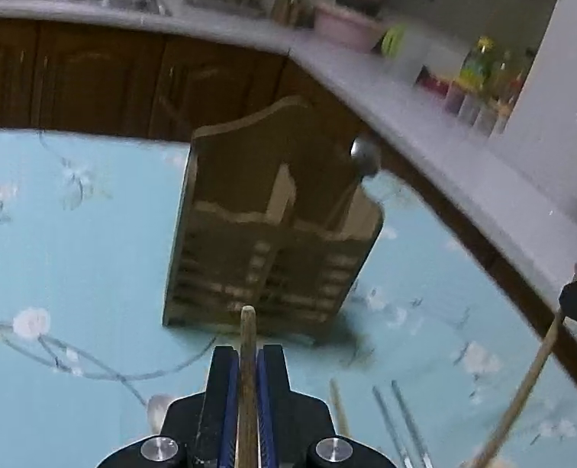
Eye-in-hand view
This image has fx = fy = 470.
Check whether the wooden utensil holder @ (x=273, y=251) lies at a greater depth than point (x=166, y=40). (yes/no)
no
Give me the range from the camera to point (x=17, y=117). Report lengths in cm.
~113.4 cm
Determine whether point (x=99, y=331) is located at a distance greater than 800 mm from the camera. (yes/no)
no
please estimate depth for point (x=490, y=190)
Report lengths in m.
~0.766 m
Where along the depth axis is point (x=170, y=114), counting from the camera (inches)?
~51.7 in
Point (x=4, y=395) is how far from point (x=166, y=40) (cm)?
~112.5 cm
